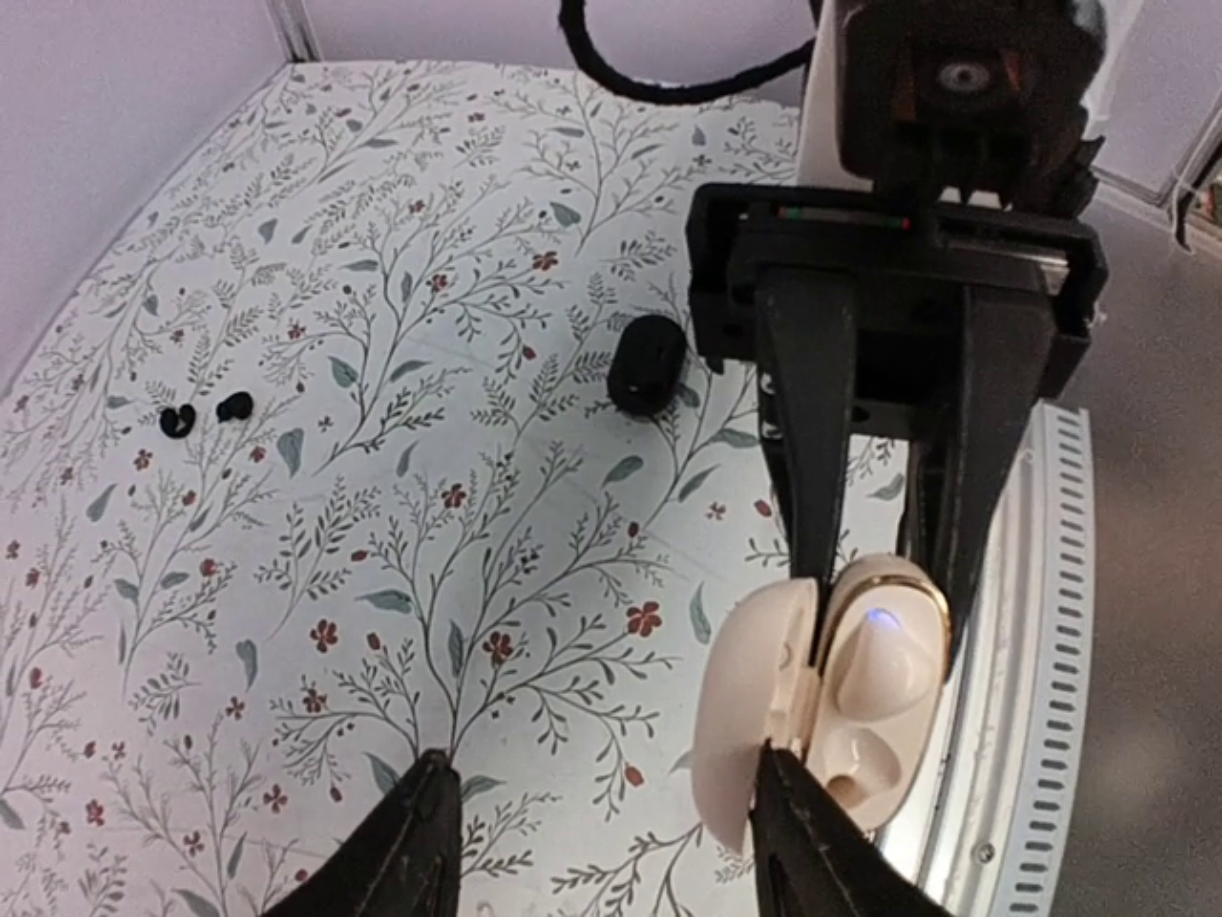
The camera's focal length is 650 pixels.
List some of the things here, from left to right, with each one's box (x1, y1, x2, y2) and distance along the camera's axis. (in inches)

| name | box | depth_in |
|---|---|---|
| small black object | [158, 405, 197, 439] | 14.9 |
| small black object | [216, 392, 254, 422] | 14.9 |
| small black object | [607, 315, 685, 416] | 14.1 |

